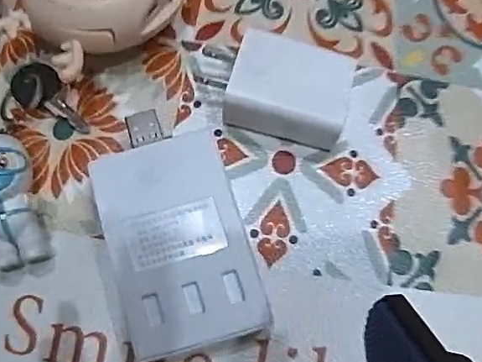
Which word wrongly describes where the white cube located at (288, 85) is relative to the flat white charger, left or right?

Left.

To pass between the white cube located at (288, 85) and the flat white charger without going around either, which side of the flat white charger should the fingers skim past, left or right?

Right.

